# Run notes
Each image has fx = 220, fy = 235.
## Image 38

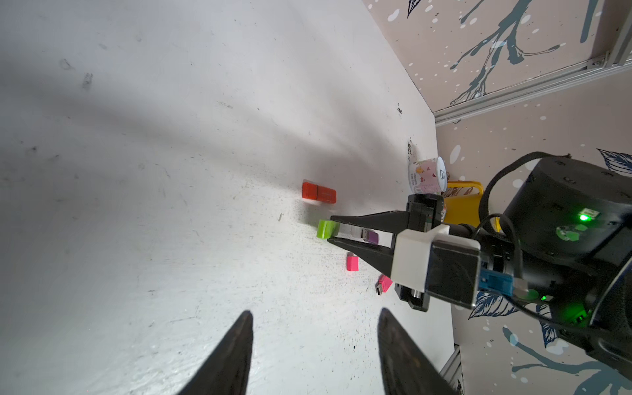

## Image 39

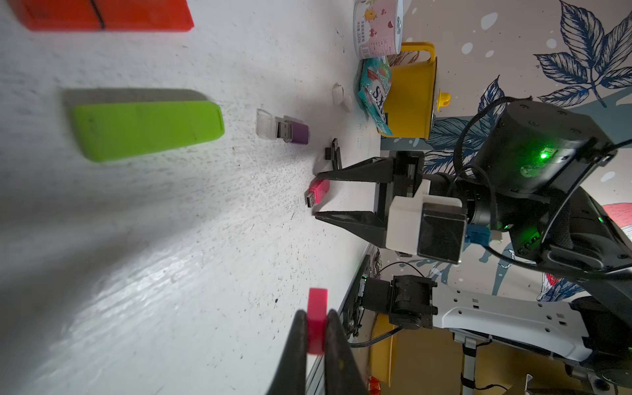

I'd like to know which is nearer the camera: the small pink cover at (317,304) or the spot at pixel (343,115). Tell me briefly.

The small pink cover at (317,304).

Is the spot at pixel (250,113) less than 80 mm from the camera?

no

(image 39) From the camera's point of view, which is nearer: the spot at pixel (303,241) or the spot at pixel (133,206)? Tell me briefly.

The spot at pixel (133,206), it seems.

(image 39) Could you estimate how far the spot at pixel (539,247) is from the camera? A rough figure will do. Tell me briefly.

Looks like 210 mm.

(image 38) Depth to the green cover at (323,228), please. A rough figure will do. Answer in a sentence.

It's about 235 mm away.

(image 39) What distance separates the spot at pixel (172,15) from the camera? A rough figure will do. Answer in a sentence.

I'd estimate 90 mm.

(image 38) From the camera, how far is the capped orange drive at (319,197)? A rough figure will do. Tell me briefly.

About 257 mm.

